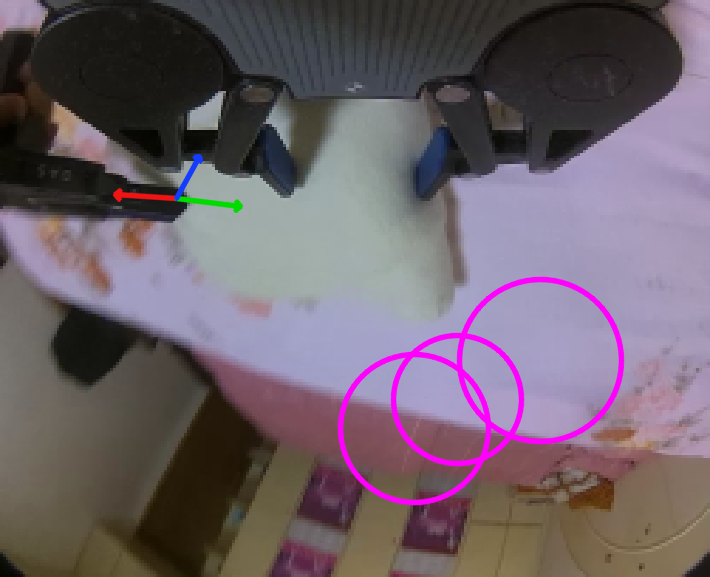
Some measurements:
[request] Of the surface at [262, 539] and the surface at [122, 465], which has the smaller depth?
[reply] surface at [262, 539]
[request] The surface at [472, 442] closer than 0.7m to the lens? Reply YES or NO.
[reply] NO
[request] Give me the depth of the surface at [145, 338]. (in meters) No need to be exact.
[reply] 2.1
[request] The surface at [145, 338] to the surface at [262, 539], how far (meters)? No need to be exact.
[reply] 1.7
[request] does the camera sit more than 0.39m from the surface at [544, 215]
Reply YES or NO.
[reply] NO
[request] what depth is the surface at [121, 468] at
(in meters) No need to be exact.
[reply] 2.1
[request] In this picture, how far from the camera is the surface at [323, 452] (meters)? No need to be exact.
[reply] 1.7
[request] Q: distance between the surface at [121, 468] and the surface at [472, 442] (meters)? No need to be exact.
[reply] 3.0
